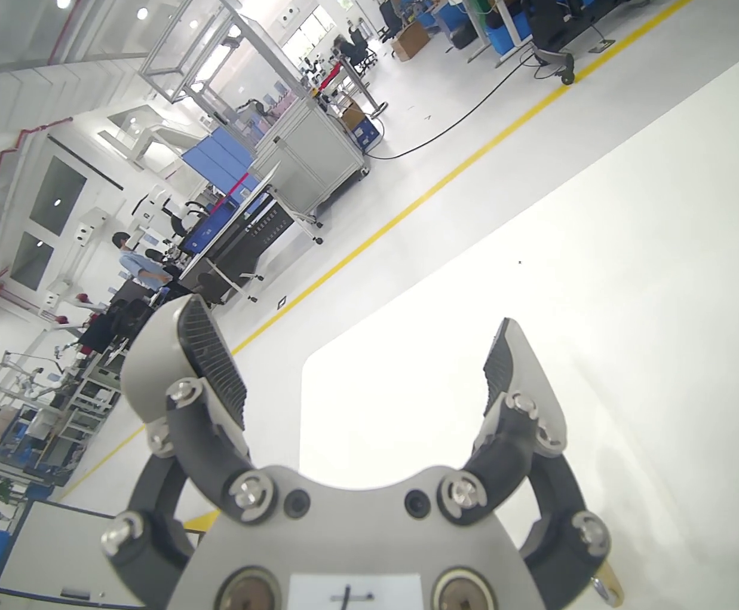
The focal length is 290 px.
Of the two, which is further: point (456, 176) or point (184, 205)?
point (184, 205)

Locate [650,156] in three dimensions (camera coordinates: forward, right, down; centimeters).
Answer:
(32.3, 33.8, -17.9)

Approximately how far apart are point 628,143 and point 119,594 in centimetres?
223.8

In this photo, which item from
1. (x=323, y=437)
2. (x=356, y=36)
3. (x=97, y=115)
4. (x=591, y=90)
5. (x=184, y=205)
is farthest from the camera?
(x=356, y=36)

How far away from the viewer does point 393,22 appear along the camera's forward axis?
506.7 centimetres

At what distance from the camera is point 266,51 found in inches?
87.48

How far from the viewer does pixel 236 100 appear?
2.612 metres

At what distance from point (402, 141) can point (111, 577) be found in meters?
3.588

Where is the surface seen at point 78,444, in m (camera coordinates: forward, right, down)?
(4.331, -4.869, 2.331)

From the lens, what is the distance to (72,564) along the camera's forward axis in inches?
40.86

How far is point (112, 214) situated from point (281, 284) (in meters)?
4.617

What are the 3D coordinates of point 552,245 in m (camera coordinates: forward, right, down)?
(0.353, 0.227, -0.074)

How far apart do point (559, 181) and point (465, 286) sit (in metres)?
1.239

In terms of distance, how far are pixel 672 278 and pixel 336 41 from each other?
7.018 metres

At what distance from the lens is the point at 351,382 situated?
45.5 cm

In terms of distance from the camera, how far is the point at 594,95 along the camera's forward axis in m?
1.382

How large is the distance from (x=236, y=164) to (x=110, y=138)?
2.164m

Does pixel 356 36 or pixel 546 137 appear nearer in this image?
pixel 546 137

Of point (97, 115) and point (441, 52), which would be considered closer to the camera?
point (441, 52)

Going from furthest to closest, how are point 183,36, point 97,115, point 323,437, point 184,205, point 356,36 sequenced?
point 356,36, point 97,115, point 184,205, point 183,36, point 323,437

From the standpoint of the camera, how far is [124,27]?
12.123 feet

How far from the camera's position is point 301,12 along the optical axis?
15.685ft

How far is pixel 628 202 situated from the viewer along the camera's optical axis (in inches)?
12.41
